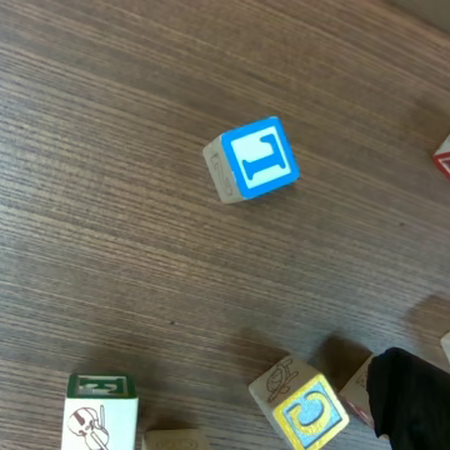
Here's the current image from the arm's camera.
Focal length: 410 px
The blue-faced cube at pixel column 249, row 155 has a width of 0.04 m.
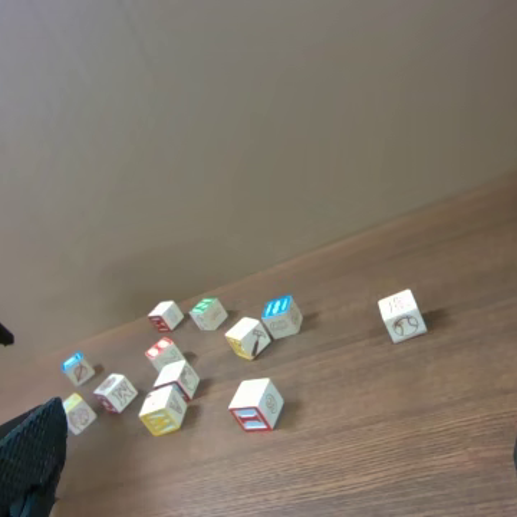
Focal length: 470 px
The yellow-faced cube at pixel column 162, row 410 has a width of 0.04 m.
